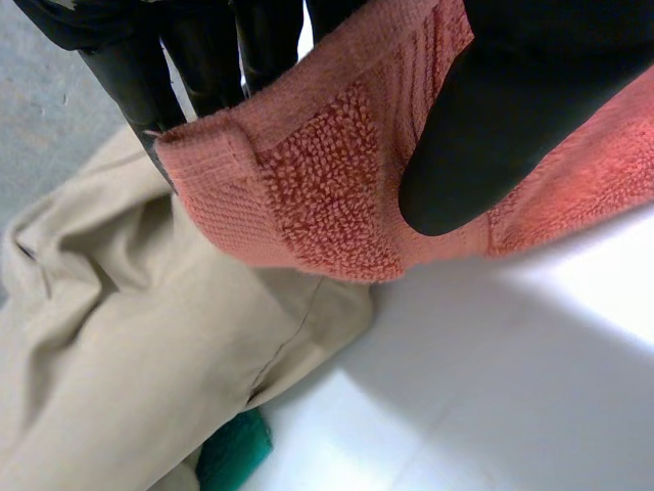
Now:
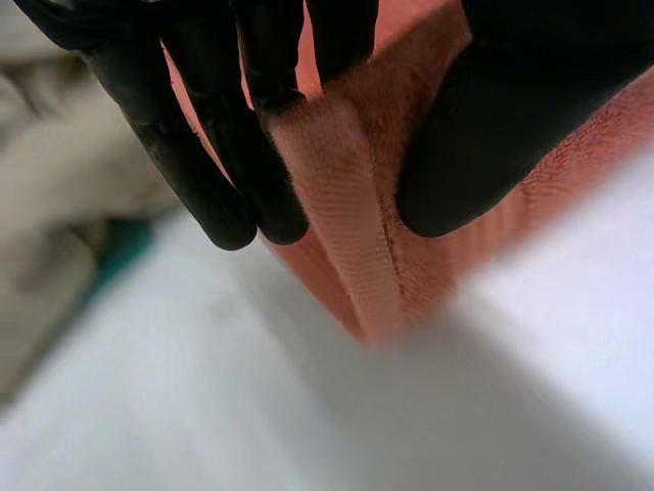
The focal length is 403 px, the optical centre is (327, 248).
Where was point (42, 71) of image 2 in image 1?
[119, 240]
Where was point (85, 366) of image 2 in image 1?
out of view
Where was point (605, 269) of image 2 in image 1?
out of view
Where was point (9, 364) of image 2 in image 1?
out of view
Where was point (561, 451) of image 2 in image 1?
out of view
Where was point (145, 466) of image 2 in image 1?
out of view
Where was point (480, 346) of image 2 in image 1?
out of view
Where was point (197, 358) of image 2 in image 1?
out of view
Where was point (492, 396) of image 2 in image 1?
out of view
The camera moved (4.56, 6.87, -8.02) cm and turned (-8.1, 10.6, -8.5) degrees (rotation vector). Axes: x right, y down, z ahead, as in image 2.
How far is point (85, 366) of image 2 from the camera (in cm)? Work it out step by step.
Match in image 1: out of view, so can't triangulate
Depth: about 25.1 cm
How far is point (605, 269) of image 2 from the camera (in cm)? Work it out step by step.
Match in image 1: out of view, so can't triangulate
Depth: about 18.1 cm
